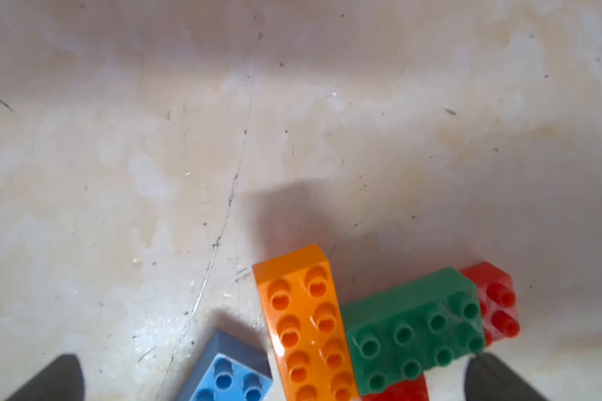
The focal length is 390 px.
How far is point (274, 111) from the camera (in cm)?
19.2
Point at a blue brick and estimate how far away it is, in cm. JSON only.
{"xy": [222, 393], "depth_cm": 18.4}
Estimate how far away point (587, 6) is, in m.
0.214
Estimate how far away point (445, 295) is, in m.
0.178
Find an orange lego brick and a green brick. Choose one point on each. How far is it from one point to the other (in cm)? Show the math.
Orange lego brick: pixel (295, 276), depth ≈ 16.3 cm
Green brick: pixel (413, 327), depth ≈ 17.5 cm
Offset in the image plane ≈ 5.8 cm
Depth offset = 17.5 − 16.3 = 1.2 cm
Total distance = √(offset in the image plane² + depth offset²) = √(5.8² + 1.2²) = 5.9 cm
